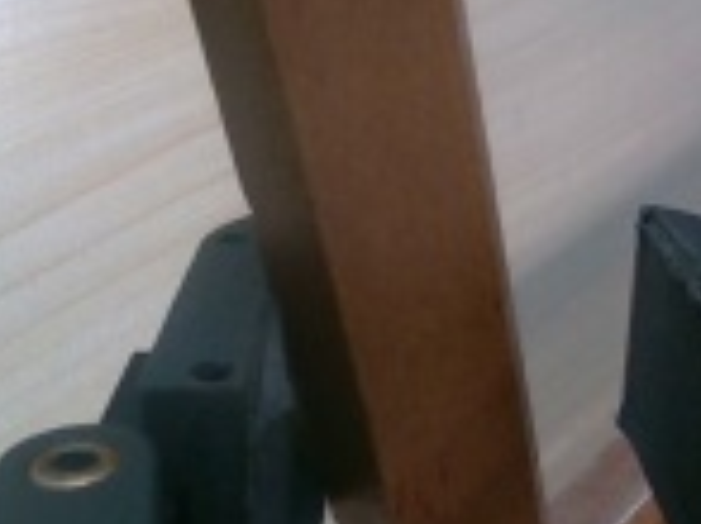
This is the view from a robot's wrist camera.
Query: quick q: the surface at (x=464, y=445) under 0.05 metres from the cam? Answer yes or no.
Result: No
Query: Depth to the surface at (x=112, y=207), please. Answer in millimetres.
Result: About 216 millimetres
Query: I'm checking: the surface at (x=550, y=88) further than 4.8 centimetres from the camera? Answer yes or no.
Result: Yes
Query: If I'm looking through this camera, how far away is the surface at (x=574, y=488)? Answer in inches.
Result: About 4.0 inches
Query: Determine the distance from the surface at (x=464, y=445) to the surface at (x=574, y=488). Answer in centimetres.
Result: About 2.4 centimetres
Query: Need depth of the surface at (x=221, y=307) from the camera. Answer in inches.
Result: About 3.3 inches
